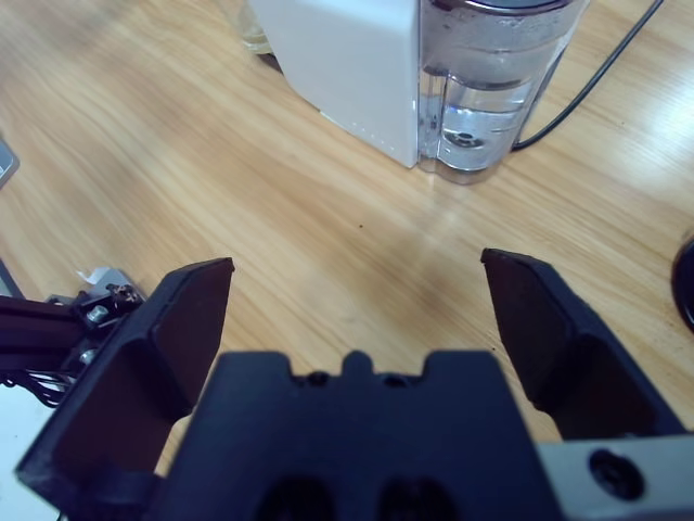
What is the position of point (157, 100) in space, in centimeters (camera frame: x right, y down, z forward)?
(-25.0, -22.1, 40.2)

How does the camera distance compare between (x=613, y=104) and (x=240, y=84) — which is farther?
(x=240, y=84)

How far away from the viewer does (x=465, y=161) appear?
274 mm

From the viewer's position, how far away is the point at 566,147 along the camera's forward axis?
0.295 metres

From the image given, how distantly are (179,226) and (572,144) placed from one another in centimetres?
40.1

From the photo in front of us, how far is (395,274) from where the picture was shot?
296 millimetres

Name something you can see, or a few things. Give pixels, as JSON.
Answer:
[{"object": "water tank", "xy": [493, 91]}]

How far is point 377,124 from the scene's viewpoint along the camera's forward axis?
287 millimetres

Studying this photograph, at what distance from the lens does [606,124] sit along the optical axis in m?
0.294

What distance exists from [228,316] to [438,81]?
26.6cm

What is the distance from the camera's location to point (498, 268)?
109 mm

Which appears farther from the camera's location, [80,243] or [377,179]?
[80,243]

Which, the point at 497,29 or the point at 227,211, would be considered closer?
the point at 497,29

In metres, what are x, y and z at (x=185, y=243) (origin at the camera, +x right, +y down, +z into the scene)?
(-0.182, -0.034, 0.344)

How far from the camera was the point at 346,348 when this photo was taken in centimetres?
28.8

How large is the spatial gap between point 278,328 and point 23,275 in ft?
1.113

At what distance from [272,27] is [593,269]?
1.128 ft

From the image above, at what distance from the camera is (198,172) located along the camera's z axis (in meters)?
0.364
